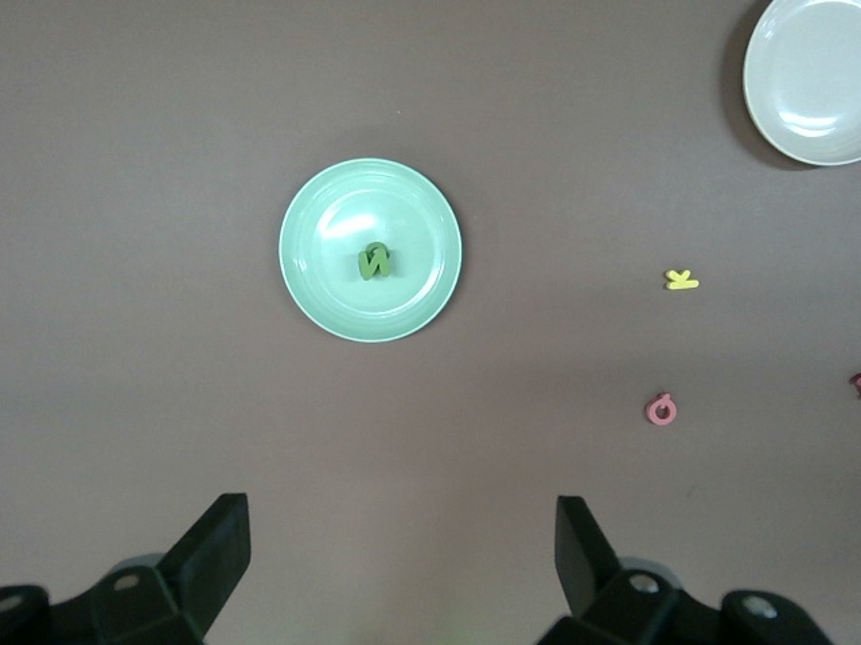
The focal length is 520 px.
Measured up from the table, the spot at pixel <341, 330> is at 21 mm.
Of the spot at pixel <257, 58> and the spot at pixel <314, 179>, the spot at pixel <314, 179> is higher.
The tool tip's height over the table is 449 mm.
